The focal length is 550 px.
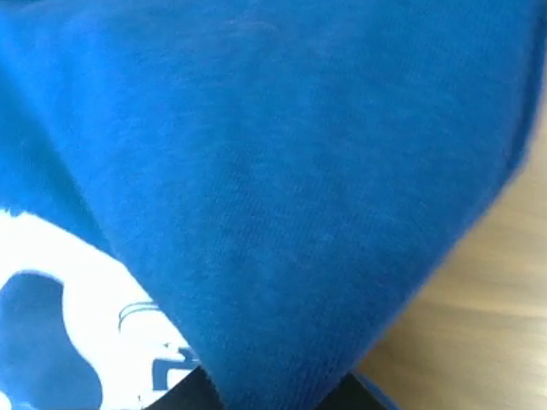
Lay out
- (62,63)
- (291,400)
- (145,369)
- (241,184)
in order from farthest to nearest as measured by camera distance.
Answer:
1. (145,369)
2. (62,63)
3. (241,184)
4. (291,400)

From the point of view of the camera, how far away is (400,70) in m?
0.118

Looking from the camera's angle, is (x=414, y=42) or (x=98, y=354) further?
(x=98, y=354)

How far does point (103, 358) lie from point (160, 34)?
110mm

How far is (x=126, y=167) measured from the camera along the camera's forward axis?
123 mm

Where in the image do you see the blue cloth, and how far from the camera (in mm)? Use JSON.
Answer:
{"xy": [272, 156], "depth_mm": 110}

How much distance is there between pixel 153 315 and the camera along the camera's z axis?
177 millimetres

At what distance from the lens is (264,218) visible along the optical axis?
103 mm

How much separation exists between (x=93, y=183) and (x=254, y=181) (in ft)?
0.145

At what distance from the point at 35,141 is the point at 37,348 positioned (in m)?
0.078

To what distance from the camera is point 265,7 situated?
0.134 m

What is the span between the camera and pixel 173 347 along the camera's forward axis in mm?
174

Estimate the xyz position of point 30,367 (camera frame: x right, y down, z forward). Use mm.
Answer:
(-88, 59, 200)

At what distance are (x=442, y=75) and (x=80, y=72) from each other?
0.090 meters

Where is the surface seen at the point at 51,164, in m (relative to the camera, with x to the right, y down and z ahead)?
(-0.066, -0.012, 0.168)

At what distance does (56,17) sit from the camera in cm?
16.1

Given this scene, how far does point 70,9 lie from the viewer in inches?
6.33

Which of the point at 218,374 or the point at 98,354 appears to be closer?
the point at 218,374
